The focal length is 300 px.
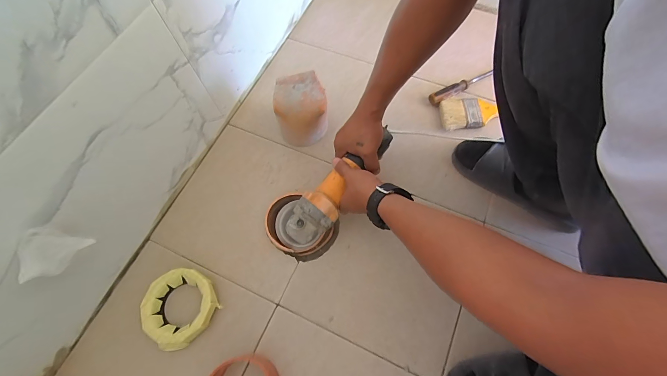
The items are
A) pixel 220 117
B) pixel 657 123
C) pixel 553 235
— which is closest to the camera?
pixel 657 123

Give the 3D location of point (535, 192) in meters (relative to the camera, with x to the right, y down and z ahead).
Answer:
(0.337, 0.008, 0.498)

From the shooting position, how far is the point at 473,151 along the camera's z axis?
599 millimetres

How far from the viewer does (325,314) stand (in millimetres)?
533

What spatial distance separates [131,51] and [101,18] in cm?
5.3

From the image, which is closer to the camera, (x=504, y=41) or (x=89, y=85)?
(x=504, y=41)

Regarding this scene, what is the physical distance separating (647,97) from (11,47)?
578 millimetres

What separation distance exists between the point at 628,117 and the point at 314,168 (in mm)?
490

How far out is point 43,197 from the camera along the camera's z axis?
0.39m

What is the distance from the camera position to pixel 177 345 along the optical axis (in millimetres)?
494

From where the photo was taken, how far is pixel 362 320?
527mm

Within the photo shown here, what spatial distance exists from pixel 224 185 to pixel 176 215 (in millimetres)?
111

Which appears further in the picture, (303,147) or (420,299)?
(303,147)

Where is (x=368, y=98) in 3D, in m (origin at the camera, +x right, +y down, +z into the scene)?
(0.056, -0.144, 0.479)

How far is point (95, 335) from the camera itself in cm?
51.4

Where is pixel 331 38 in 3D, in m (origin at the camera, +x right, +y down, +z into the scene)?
(-0.005, -0.397, 0.789)

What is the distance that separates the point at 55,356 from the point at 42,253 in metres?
0.25

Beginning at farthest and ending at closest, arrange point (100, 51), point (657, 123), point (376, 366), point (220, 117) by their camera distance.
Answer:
1. point (220, 117)
2. point (376, 366)
3. point (100, 51)
4. point (657, 123)

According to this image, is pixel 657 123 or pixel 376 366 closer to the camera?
pixel 657 123

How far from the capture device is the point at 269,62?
0.75 metres

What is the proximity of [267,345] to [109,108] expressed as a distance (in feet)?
1.45

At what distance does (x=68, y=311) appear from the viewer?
49.3cm

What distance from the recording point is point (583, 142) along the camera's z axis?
0.31 m
